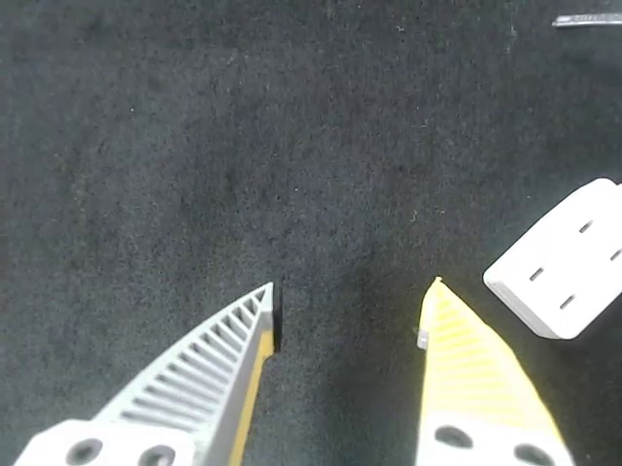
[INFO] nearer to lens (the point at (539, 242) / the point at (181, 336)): the point at (539, 242)
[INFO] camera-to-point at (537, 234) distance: 13.9 centimeters
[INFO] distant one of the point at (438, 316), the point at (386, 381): the point at (386, 381)
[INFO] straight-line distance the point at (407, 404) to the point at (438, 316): 5.4 centimeters
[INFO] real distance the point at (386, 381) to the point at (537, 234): 6.9 centimeters
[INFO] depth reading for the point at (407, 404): 15.1 centimeters
